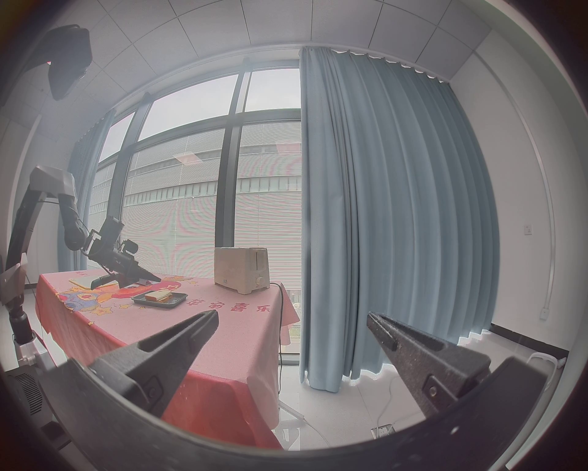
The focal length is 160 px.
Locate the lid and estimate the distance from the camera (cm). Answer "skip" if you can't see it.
skip

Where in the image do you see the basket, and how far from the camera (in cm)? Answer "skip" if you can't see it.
skip

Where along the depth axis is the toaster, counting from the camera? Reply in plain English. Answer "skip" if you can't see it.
It's about 53.7 cm away.

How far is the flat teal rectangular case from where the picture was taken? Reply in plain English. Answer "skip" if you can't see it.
skip

